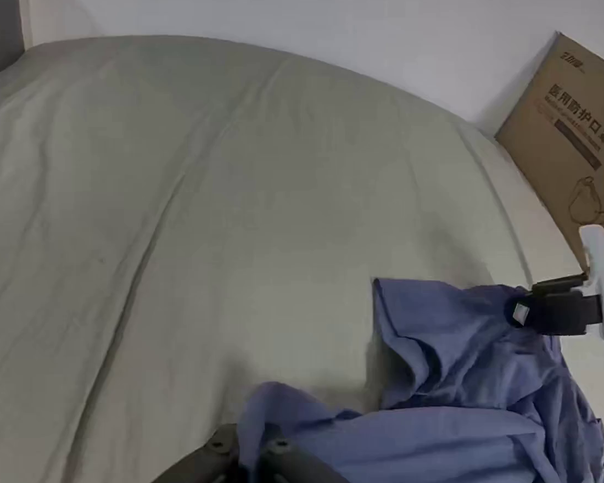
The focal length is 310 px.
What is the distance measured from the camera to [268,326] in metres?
0.220

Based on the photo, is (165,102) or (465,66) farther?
(465,66)

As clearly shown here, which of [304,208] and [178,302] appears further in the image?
[304,208]

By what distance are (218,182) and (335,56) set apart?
0.696 meters

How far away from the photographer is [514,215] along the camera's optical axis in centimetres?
54.4

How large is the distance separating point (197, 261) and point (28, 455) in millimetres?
189

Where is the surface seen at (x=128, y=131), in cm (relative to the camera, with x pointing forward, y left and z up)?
(32.8, 20.1, 14.3)

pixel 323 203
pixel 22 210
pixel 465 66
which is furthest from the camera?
pixel 465 66

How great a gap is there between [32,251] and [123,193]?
10.1 centimetres

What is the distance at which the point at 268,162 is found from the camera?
1.162 ft

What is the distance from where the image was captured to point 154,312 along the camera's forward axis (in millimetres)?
197

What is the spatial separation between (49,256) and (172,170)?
0.150m

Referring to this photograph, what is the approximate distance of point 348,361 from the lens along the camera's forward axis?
0.730 ft

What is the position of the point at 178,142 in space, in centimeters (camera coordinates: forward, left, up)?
(33.5, 13.7, 12.0)

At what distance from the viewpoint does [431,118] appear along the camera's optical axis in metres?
0.735

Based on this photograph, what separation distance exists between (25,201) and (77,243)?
9.1 cm

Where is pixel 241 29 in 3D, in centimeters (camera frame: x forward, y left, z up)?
(70.9, 13.1, 57.0)

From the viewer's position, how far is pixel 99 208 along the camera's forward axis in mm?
240

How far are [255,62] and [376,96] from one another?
0.919 feet

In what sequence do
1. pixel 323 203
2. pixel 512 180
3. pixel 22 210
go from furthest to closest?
pixel 512 180 → pixel 323 203 → pixel 22 210

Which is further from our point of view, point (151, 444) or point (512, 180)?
point (512, 180)

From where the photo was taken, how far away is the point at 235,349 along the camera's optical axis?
20.0 centimetres

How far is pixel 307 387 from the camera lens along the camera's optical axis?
0.199 m
